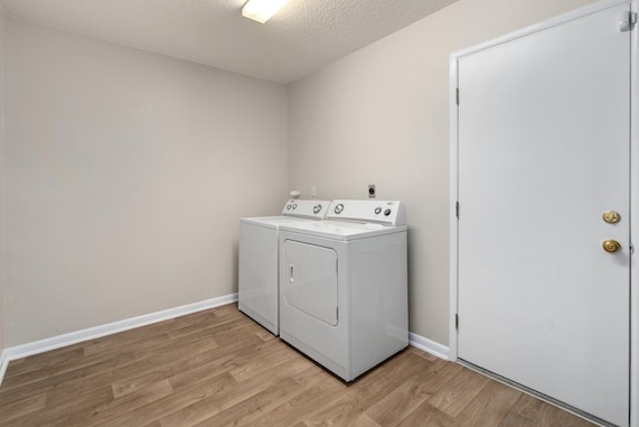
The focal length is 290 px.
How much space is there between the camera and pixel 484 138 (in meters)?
1.81

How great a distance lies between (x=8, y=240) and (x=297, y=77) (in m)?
2.86

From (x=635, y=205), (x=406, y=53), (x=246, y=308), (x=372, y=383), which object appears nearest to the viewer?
(x=635, y=205)

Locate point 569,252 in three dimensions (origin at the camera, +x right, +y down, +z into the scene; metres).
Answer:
(1.28, 0.20, 1.55)

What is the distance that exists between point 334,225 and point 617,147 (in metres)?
1.59

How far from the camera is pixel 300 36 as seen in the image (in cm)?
231

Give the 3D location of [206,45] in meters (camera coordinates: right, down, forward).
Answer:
(-0.97, -1.44, 2.41)

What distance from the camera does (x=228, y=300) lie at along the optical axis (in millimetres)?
3037

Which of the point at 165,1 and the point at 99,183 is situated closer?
the point at 165,1

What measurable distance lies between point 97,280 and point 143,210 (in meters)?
0.65

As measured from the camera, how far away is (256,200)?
10.6 feet

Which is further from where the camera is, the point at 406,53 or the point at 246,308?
the point at 246,308

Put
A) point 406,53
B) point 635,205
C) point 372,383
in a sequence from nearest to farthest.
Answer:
point 635,205 → point 372,383 → point 406,53

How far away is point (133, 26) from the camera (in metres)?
2.09

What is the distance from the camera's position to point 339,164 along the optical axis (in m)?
2.79

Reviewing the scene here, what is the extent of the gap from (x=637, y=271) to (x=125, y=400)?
2625 millimetres

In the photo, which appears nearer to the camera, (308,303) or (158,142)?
(308,303)

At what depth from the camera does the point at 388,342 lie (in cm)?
204

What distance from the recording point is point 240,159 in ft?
10.1

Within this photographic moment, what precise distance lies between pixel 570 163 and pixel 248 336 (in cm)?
237

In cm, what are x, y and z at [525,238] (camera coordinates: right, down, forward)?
(116, 14, 169)

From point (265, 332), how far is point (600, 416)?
6.68ft

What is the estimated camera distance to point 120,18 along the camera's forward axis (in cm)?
199
